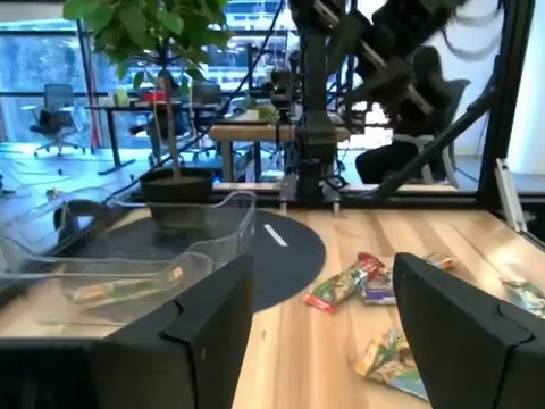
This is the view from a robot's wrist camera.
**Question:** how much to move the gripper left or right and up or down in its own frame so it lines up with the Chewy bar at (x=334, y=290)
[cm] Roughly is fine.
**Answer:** 4 centimeters right, then 19 centimeters down

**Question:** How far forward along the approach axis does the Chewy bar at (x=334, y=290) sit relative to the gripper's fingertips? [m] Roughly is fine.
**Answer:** 0.29 meters

